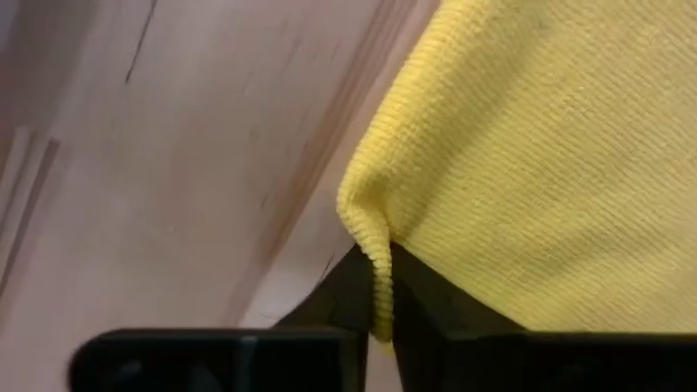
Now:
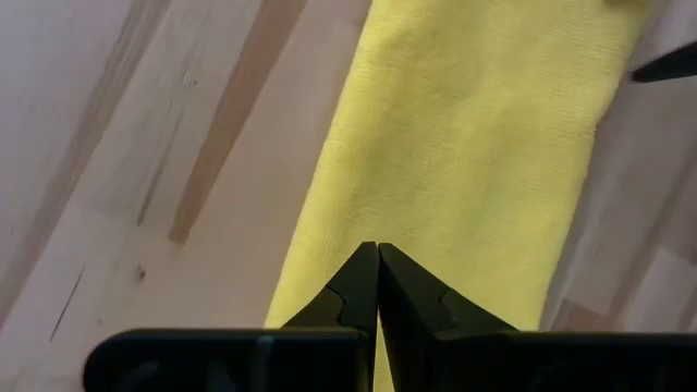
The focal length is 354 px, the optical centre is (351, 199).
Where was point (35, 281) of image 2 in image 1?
[281, 270]
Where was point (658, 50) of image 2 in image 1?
out of view
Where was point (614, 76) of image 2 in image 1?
out of view
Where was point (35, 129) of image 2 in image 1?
[298, 75]
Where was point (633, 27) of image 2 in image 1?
out of view
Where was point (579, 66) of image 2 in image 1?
out of view
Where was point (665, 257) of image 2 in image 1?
out of view
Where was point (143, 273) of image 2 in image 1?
hidden
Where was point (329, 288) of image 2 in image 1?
on the gripper
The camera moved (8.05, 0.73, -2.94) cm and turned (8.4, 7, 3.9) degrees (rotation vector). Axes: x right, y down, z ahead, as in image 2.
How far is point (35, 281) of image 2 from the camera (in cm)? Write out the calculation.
In image 1: (281, 270)
Lens distortion: small
Without the rotation = (281, 270) rotated by (-8.4, -7, -3.9) degrees = (238, 336)
Disparity in x = 238 - 35 = 203 px
Pixels from centre = 238 - 351 = -113 px
Depth = (focal length × move right - pixels from centre × move ahead) / disparity = (354 × 8.05 - (-113) × (-2.94)) / 203 = (2849.7 - 332.22) / 203 = 2517.48 / 203 = 12.4 cm
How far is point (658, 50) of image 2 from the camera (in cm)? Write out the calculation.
In image 1: out of view, so can't triangulate
Depth by eye ≈ 17.0 cm
